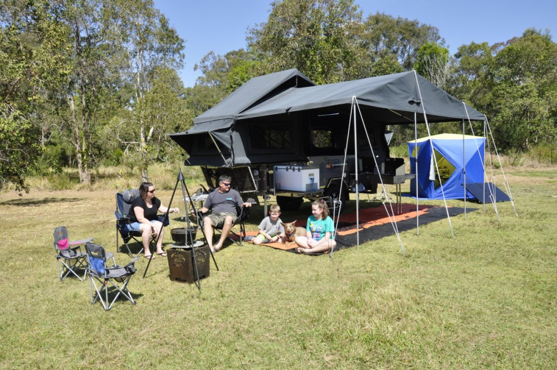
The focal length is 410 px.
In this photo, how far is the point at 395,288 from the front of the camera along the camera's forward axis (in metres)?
3.98

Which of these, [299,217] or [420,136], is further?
[420,136]

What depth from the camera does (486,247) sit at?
5.67 m

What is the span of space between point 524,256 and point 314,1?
14495 mm

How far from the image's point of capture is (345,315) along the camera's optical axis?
347 cm

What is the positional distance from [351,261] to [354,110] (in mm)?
2015

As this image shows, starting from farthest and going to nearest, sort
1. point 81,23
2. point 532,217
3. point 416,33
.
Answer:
point 416,33 → point 81,23 → point 532,217

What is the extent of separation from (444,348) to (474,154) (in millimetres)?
9040

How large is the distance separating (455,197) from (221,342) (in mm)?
8965

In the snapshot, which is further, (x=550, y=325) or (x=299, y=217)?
(x=299, y=217)

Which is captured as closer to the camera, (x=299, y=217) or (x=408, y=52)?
(x=299, y=217)

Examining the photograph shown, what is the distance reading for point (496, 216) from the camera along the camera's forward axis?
787 centimetres

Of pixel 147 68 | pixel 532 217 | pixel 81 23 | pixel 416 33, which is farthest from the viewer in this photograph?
pixel 416 33

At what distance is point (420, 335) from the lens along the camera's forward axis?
3.13 meters

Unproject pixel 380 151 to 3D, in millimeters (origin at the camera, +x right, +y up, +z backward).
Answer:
(2300, 750, -9367)

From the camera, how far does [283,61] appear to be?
17.9m

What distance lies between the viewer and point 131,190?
6336 millimetres

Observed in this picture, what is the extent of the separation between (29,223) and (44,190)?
7.68 metres

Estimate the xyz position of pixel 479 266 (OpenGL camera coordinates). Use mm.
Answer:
(2333, -946, -4797)

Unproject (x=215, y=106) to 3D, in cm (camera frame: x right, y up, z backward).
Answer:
(-142, 178, -939)

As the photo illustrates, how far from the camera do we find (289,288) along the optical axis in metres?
4.29

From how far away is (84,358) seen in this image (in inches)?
120

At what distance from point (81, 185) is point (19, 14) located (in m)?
6.24
